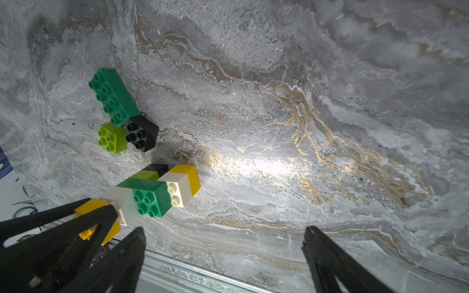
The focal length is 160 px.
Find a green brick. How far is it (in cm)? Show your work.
Pixel: (106, 83)
Edge pixels: (101, 103), (126, 88)
Apparent size = √((126 − 101)² + (103 − 88)²) = 29 px
Physical size ≈ 3.6 cm
Depth = focal length × physical size / apparent size = 160 × 3.6 / 29 = 19.9 cm
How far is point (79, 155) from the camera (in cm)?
31.1
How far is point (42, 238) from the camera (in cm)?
12.6
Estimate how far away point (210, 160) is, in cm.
20.2
